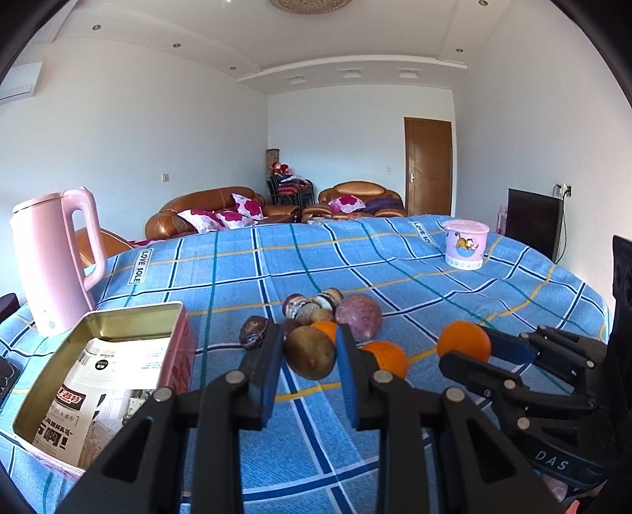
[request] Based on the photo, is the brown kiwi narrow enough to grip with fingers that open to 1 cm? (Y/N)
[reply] N
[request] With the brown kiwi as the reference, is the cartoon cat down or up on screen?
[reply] up
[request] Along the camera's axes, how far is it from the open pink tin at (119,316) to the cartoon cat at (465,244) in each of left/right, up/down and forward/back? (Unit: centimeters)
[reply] 52.4 cm to the right / 10.4 cm up / 17.1 cm forward
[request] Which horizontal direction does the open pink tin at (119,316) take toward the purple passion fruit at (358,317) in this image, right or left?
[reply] right
